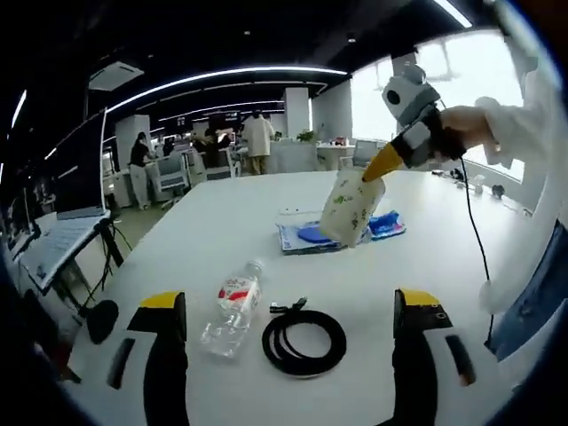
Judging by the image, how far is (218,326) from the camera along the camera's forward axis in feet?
0.700

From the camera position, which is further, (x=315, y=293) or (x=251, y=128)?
(x=251, y=128)

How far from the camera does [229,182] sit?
1014mm

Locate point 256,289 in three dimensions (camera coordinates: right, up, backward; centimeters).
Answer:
(-4.8, -11.4, -25.3)

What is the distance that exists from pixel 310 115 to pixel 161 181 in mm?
4944

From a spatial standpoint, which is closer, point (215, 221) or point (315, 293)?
point (315, 293)

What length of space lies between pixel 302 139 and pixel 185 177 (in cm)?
244.1

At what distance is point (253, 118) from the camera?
2.657 metres

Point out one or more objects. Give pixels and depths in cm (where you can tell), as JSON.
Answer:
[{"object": "table", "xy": [426, 266], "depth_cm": 31.2}, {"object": "cup", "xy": [351, 206], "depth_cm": 19.4}, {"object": "wipes pack", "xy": [306, 236], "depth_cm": 43.7}, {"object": "cable", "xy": [304, 337]}]

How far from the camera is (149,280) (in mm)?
296

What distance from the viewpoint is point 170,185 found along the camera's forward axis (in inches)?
99.31

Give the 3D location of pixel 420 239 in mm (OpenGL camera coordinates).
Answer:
(348, -75, -410)

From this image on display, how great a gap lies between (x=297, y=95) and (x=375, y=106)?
10.018ft

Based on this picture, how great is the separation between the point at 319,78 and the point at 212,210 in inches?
219.04

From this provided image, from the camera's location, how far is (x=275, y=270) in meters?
0.351

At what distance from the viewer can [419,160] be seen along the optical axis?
0.589 feet

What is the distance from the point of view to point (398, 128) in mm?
2735

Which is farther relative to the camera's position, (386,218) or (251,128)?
(251,128)
